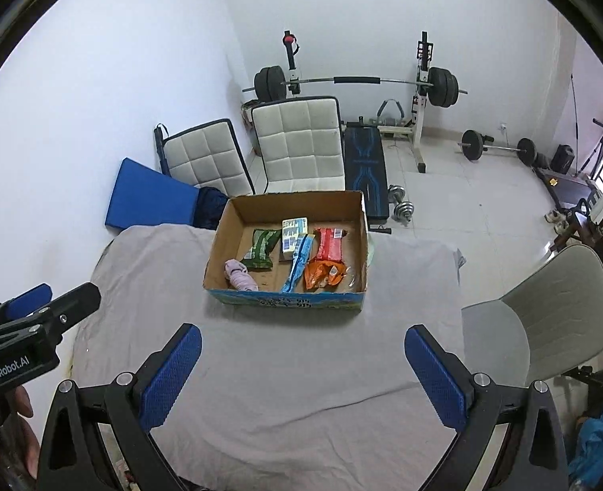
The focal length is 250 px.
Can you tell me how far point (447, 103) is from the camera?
129.1 cm

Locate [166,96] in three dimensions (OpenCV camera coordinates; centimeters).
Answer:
(-67.8, -75.6, 93.8)

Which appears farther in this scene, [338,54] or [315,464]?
[338,54]

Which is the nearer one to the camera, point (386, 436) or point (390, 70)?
point (386, 436)

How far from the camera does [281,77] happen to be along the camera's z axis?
1.472 metres

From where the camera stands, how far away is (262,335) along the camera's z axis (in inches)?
19.87

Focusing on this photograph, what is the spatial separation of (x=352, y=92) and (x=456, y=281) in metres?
1.800

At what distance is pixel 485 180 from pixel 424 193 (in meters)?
0.696

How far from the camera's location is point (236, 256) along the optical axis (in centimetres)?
62.1

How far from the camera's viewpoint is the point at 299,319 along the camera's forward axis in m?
0.514

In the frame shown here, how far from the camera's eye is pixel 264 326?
517 mm

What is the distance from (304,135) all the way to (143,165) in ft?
2.347

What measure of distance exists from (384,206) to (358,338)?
43.90 inches

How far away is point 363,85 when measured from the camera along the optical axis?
5.360 feet

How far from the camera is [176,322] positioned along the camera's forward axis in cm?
54.4

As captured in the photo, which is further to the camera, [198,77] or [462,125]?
[462,125]

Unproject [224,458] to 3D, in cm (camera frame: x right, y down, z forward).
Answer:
(-16.0, 43.3, 34.3)
